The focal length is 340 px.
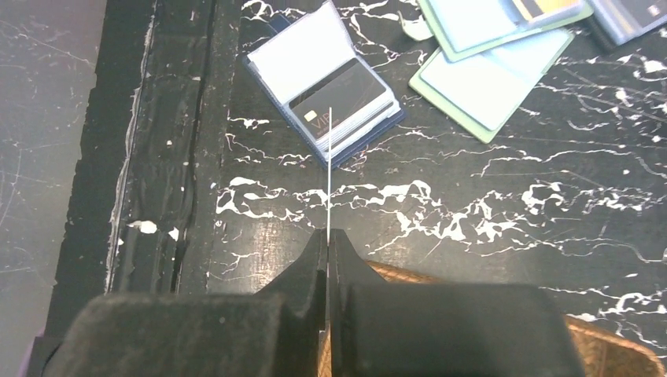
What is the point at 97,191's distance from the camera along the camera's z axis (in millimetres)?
351

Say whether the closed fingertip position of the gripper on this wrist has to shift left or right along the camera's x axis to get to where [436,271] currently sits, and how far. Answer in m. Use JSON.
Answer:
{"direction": "right", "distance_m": 0.108}

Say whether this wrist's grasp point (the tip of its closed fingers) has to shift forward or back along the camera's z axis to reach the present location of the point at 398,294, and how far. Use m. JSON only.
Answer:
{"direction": "back", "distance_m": 0.115}

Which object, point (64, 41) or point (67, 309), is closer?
point (67, 309)

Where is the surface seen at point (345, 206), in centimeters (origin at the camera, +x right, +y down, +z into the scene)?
(1.2, 1.4, 34.4)

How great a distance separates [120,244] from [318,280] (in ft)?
1.102

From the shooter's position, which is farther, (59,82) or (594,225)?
(59,82)

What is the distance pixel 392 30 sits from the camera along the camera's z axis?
373 millimetres

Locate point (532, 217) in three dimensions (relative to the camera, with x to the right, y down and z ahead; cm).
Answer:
(19.7, 2.6, 33.7)

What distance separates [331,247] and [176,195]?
287 millimetres

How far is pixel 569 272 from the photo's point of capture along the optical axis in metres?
0.328

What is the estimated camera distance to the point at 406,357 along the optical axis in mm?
30

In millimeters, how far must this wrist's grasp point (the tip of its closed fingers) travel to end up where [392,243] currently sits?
201

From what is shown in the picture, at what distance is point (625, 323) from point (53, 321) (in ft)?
1.812

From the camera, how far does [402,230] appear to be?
0.338 meters

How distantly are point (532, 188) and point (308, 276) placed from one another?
32.6 cm

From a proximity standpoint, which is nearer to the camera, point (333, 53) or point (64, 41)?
point (333, 53)

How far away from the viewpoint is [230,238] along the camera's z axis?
0.342m

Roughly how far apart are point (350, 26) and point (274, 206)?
0.705 feet

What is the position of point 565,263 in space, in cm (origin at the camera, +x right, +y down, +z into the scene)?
(22.6, 7.0, 32.9)

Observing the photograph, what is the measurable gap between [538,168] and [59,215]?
0.494m

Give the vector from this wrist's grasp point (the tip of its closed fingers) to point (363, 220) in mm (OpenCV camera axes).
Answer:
(37, 11, 192)

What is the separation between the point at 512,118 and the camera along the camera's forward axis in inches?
13.92

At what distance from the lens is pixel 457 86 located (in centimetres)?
35.1

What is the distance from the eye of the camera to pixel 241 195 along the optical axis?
0.349m
